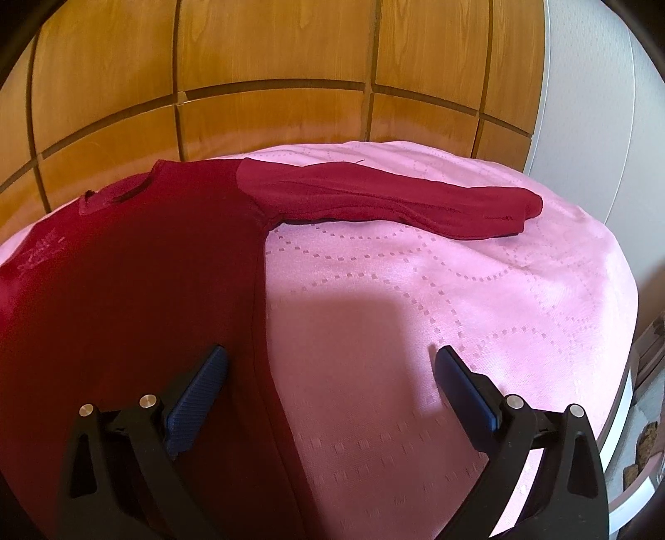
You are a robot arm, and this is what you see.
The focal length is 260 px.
Question: Estimate the distance that separates the wooden panelled headboard @ 270,83 and the point at 432,316. No need to be exact. Say it as you would aloud.
Answer: Four hundred eighty-four millimetres.

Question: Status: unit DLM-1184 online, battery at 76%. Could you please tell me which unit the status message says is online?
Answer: The unit online is DLM-1184.

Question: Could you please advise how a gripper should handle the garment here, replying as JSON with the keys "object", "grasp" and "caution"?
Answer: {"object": "dark red long-sleeved garment", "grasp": "pinch a fold of the fabric gently between both jaws and lift slowly", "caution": "avoid catching the cloth underneath or stretching the fabric"}

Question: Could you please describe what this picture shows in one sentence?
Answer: A dark red long-sleeved garment is spread out on a pink patterned bedspread in front of wooden panels, with the two black jaws of a gripper in the foreground.

Question: At what distance from the camera does the pink patterned bedspread @ 478,299 appear? No need to be exact. Say it as you would aloud.
Answer: One hundred forty-seven millimetres.

Question: Roughly how far is the pink patterned bedspread @ 478,299 from the dark red long-sleeved shirt @ 137,266 in the actual scene? No need to be exact. Say it as you would aloud.
Answer: Two hundred twenty-seven millimetres.

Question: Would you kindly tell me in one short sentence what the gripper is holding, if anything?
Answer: The gripper's jaws are open and it isn't holding anything.

Question: When you look at this picture and think about how far things are from the camera, which would you say is nearer, the wooden panelled headboard @ 270,83 or the point at 266,423?
Answer: The point at 266,423.

